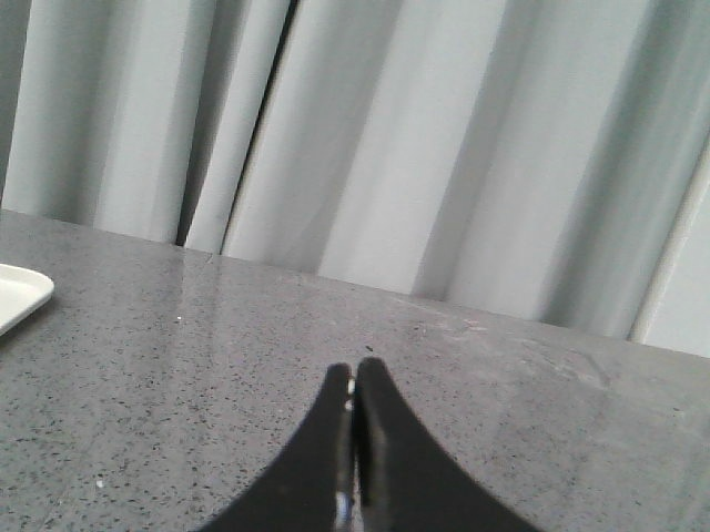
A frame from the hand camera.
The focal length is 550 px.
**Question:** What's the spacing between the jaw tips and the plate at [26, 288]? Tell me briefly.
**Answer:** The gap is 39 cm.

